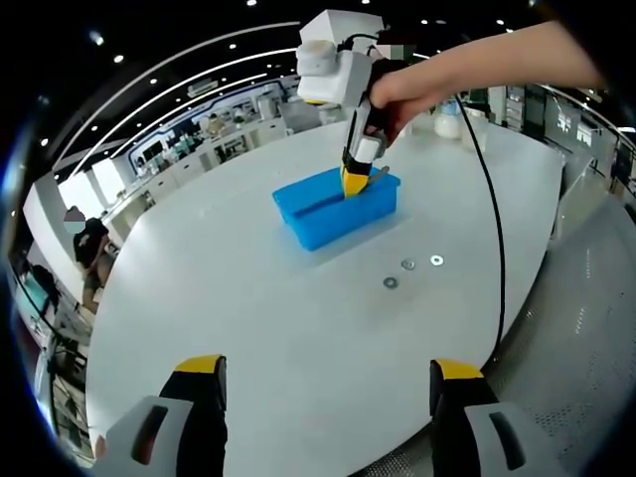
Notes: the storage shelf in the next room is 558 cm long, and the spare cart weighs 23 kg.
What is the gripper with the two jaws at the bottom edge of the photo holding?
Nothing, it's empty
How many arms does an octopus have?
Eight
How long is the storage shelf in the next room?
The storage shelf is 558 cm long.
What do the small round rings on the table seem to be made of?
Metal
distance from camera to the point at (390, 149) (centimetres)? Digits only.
53.9
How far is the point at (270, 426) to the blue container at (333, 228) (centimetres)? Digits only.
23.5
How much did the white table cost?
Can't tell from the photo
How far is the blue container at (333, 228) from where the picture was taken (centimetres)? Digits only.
26.8
